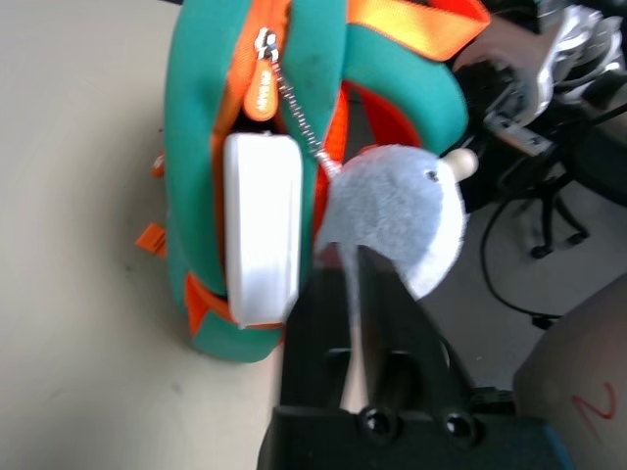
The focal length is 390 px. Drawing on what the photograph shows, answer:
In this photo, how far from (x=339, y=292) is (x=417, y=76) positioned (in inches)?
4.55

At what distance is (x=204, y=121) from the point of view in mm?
153

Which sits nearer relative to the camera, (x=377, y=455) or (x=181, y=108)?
(x=377, y=455)

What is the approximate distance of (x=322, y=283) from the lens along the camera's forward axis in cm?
10.2

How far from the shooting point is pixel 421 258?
5.77 inches

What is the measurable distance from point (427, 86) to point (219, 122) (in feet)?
0.302

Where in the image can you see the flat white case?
(262, 224)

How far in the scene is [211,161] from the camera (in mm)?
160

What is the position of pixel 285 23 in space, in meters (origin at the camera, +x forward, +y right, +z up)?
(0.148, -0.011, 0.082)

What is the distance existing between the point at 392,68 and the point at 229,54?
0.069 m

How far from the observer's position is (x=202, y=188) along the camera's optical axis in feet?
0.537

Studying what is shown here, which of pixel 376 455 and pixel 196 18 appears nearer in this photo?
pixel 376 455

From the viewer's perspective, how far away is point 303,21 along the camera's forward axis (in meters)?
0.148

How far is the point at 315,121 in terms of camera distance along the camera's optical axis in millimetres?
162

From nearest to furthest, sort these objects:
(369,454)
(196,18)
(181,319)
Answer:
(369,454), (196,18), (181,319)

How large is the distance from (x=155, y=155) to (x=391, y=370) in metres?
0.370

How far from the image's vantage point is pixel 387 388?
88 millimetres

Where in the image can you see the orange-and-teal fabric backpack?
[198,138]

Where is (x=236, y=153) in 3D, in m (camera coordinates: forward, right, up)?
(0.145, -0.029, 0.031)
